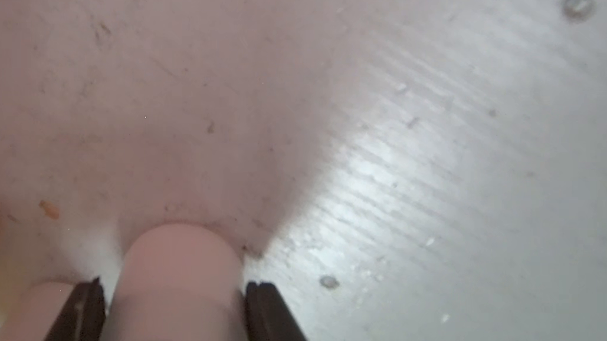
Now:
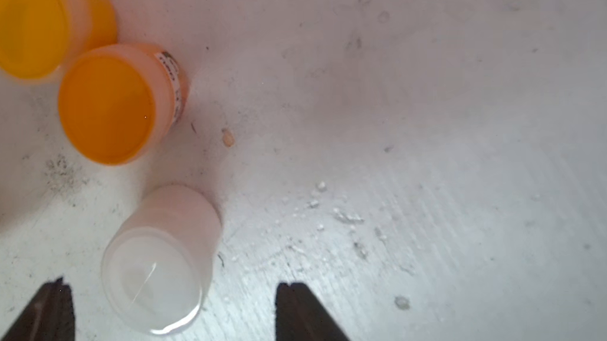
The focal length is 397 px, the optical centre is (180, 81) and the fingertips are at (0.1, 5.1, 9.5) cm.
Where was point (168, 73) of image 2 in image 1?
out of view
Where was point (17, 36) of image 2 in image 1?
out of view
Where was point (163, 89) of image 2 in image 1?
out of view
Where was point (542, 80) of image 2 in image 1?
out of view
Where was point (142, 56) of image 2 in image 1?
out of view
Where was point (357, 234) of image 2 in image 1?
[238, 237]
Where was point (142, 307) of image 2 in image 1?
out of view
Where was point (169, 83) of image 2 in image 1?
out of view
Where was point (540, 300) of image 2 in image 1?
[473, 200]
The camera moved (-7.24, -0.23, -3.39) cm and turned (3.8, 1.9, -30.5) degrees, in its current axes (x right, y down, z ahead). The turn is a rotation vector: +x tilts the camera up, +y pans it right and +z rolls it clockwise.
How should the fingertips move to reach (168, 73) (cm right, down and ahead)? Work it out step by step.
Same point in image 1: out of view, so can't triangulate
Depth by eye ≈ 12.7 cm
Right of the camera = (x - centre x) · depth / focal length = (168 - 180) · 12.7 / 397 = -0.4 cm
Down from the camera = (y - centre y) · depth / focal length = (73 - 81) · 12.7 / 397 = -0.3 cm
From the fingertips = (right, down, depth) - fingertips = (-0.4, -0.3, 12.7) - (0.1, 5.1, 9.5) = (-0.5, -5.4, 3.2) cm
Between the fingers? no
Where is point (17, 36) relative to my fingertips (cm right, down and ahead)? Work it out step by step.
Same point in image 1: out of view, so can't triangulate
Depth by eye ≈ 12.3 cm
Right of the camera = (x - centre x) · depth / focal length = (17 - 180) · 12.3 / 397 = -5.1 cm
Down from the camera = (y - centre y) · depth / focal length = (36 - 81) · 12.3 / 397 = -1.4 cm
From the fingertips = (right, down, depth) - fingertips = (-5.1, -1.4, 12.3) - (0.1, 5.1, 9.5) = (-5.2, -6.5, 2.8) cm
Between the fingers? no
